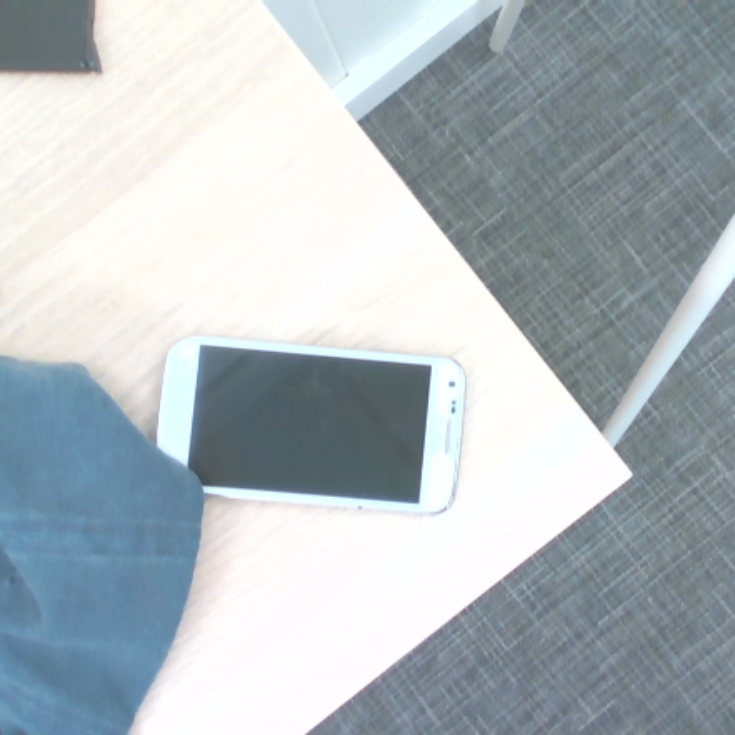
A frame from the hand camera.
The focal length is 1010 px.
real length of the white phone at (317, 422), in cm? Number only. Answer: 13.1
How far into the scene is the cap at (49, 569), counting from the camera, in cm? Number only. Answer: 41.4
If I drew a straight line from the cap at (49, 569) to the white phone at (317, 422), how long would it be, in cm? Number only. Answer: 12.2
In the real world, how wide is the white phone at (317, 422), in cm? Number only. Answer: 6.7
